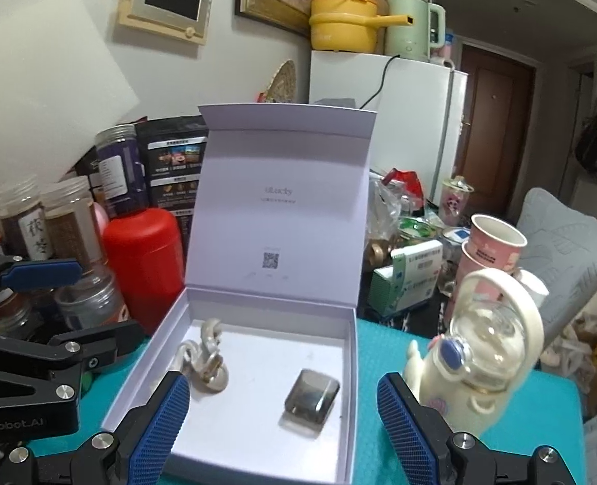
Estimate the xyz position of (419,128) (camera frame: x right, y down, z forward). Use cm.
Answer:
(37.9, -36.8, 90.8)

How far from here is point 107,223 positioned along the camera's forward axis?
35.3cm

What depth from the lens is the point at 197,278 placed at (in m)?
0.39

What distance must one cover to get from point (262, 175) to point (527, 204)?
735 mm

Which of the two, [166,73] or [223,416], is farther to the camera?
[166,73]

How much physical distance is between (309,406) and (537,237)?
2.372ft

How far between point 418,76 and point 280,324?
2.837 ft

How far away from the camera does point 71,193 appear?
0.26m

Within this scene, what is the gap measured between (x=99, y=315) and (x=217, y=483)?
216 mm

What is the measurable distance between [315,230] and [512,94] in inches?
149.65

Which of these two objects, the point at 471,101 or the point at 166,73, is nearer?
the point at 166,73

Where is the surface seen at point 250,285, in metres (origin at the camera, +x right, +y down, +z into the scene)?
(-0.059, 0.053, 0.384)

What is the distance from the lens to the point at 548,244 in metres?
0.58

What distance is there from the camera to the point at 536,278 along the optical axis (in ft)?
1.17

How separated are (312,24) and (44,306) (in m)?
1.06

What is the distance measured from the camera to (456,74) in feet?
2.59

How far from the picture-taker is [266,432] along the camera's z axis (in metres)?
0.27

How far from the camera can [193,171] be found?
424 millimetres

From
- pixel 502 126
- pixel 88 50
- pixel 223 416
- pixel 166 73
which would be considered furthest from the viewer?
pixel 502 126

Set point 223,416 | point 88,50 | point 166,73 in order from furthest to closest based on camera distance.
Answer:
point 166,73
point 88,50
point 223,416

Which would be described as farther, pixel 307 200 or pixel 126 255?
pixel 307 200

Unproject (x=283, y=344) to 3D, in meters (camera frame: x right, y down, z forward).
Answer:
(-0.019, 0.128, 0.384)

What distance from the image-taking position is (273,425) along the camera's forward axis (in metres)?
0.28
